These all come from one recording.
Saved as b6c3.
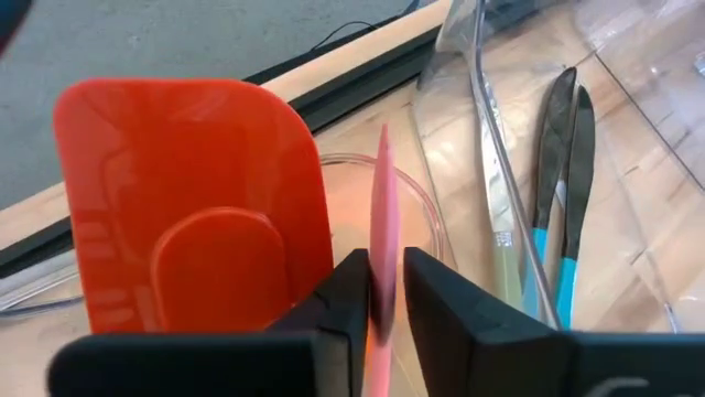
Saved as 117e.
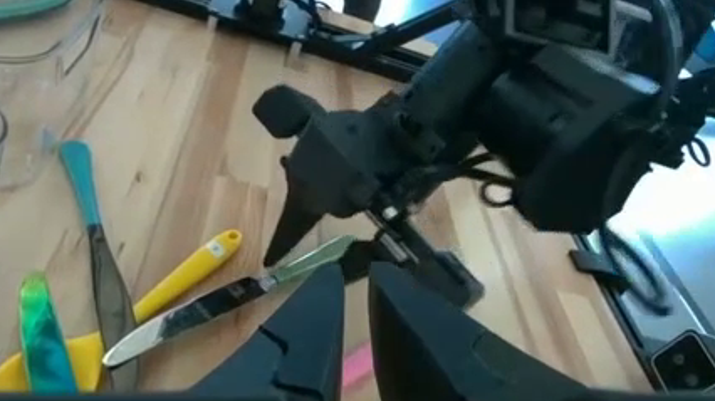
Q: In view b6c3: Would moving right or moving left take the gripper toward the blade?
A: Right
